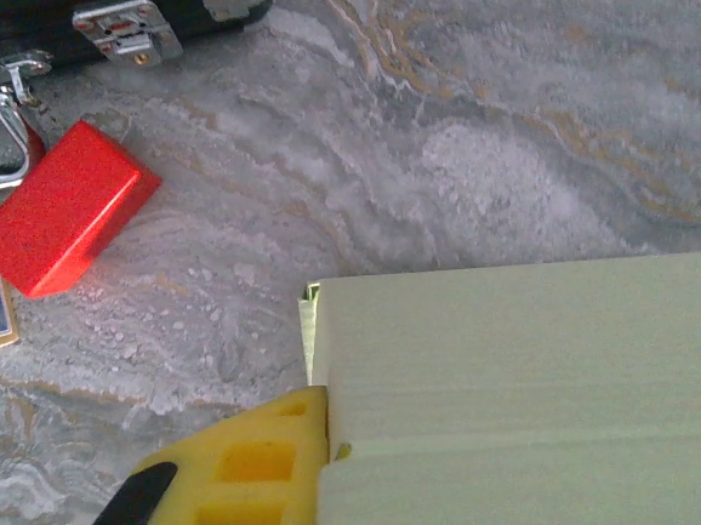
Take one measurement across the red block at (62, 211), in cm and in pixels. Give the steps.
True size ≈ 3.8 cm
Opposite edges: (25, 178), (104, 247)
Size in the image = sqrt((104 - 25)^2 + (247 - 178)^2) = 105 px
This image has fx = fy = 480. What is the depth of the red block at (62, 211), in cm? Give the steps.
Distance = focal length * true size / size in the image = 480 * 3.8 / 105 = 17.4 cm
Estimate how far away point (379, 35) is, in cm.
20.1
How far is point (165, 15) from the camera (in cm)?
15.8
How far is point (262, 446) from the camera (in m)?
0.070
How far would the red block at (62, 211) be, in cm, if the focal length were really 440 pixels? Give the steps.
Distance = focal length * true size / size in the image = 440 * 3.8 / 105 = 15.9 cm
